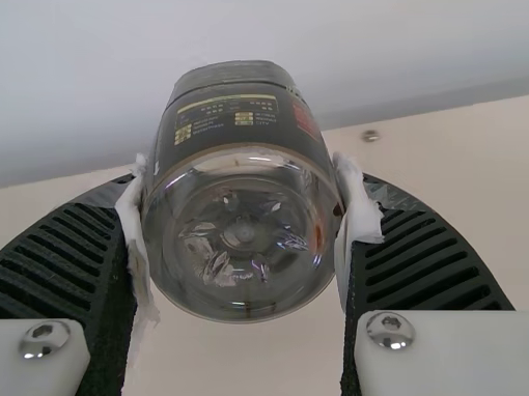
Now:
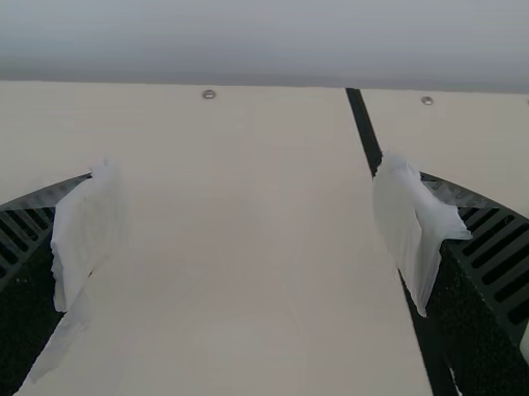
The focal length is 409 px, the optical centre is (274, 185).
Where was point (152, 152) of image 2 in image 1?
hidden
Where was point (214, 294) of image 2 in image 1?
out of view
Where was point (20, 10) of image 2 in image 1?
[150, 78]
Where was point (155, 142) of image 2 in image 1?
hidden
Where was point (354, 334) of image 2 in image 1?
out of view
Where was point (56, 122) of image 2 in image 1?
hidden
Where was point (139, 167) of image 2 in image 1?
hidden
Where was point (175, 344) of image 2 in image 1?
out of view
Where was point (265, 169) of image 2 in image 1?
[470, 228]
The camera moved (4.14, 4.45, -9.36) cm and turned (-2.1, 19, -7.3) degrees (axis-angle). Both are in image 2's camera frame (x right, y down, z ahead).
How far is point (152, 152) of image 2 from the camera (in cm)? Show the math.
Match in image 1: hidden, so can't triangulate
Estimated depth ~ 39.8 cm
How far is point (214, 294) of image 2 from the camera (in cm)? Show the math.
Match in image 1: out of view, so can't triangulate
Estimated depth ~ 30.8 cm
